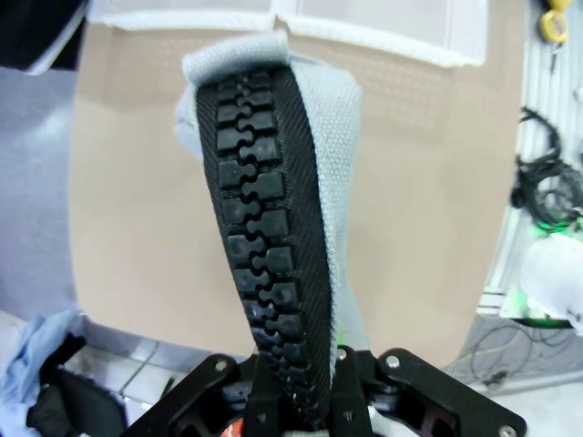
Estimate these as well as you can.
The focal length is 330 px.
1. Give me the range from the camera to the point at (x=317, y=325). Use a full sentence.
Relative to the camera, the point at (x=317, y=325) sits at a depth of 0.078 m.
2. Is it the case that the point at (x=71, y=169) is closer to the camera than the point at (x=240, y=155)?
No
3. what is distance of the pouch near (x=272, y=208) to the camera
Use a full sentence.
In camera coordinates, the pouch near (x=272, y=208) has a depth of 0.070 m.
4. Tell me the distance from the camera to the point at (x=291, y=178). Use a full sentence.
From the viewpoint of this photo, the point at (x=291, y=178) is 0.070 m away.
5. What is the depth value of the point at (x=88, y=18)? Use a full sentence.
Measured from the camera, the point at (x=88, y=18) is 0.262 m away.
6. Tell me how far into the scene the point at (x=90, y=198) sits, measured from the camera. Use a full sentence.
The point at (x=90, y=198) lies at roughly 0.391 m from the camera.
